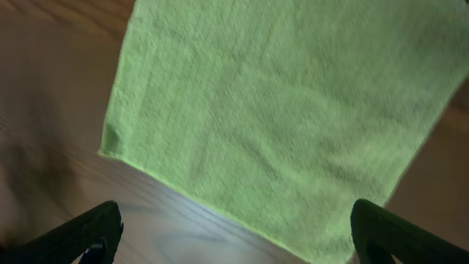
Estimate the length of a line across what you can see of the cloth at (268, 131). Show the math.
Physical size ~ 33.9 cm
Edges: (103, 131), (429, 131)
Size in the image = 429 - 103 = 326 px
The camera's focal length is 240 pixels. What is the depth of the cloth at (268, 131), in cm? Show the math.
Depth = focal length * physical size / size in the image = 240 * 33.9 / 326 = 25.0 cm
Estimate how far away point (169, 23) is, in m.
0.25
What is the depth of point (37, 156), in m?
0.34
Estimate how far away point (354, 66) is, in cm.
20.3
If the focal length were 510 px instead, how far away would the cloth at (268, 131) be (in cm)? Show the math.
Depth = focal length * physical size / size in the image = 510 * 33.9 / 326 = 53.0 cm
